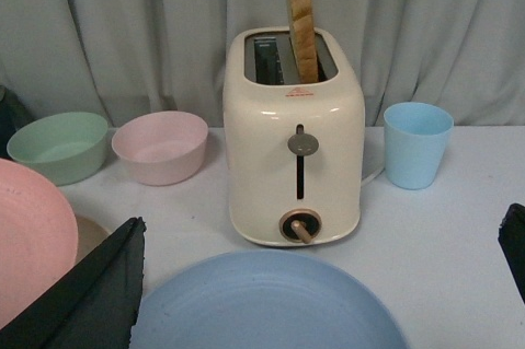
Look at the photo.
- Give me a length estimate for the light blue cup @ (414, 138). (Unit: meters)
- My estimate is 0.100 meters.
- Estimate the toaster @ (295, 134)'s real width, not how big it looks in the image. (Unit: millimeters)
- Maybe 120 millimeters.
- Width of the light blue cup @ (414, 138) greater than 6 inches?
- no
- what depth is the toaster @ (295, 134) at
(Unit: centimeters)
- Roughly 35.5 centimeters from the viewpoint.
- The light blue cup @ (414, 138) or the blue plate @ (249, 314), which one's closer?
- I'd say the blue plate.
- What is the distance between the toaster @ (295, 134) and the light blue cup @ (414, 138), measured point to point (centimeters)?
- They're about 17.1 centimeters apart.
